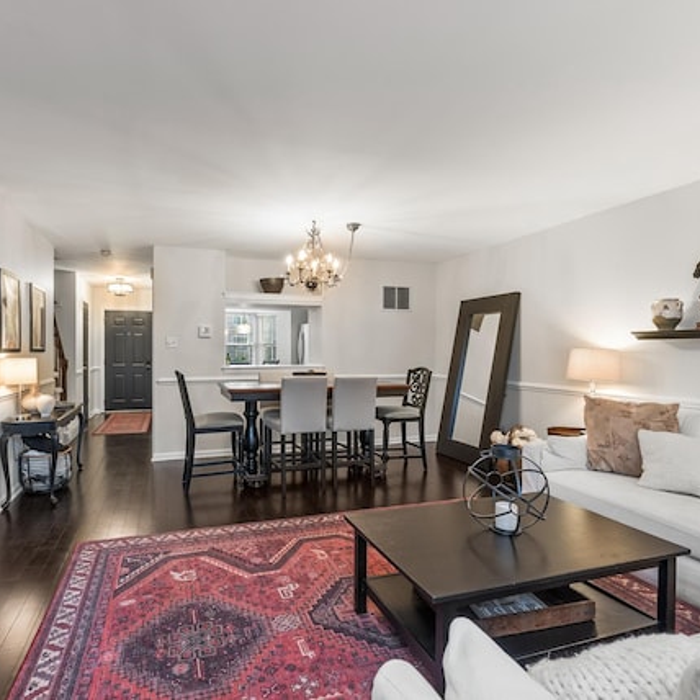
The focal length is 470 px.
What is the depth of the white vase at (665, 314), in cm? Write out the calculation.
Endpoints: (651, 313), (683, 313)
Physical size ≈ 21.8 cm
Apparent size = 683 - 651 = 32 px
Depth = focal length × physical size / apparent size = 470 × 21.8 / 32 = 320.2 cm
